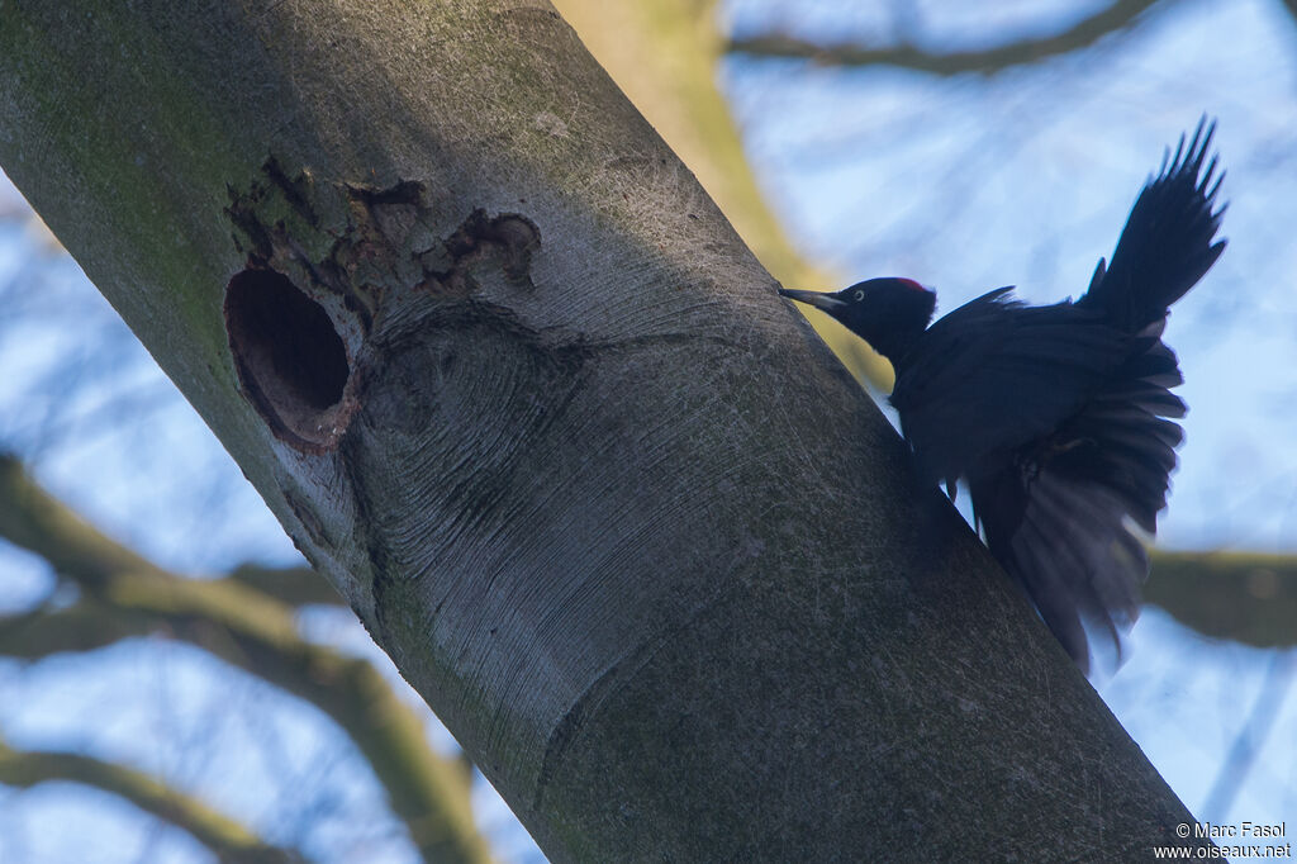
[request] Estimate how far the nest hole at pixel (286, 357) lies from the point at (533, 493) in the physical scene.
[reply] 0.230 meters
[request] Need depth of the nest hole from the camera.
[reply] 1.100 meters
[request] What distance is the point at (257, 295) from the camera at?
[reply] 1.075 meters
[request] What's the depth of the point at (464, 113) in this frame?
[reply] 1.033 meters
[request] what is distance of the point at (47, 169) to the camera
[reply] 1.063 meters
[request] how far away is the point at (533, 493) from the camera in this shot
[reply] 0.977 meters
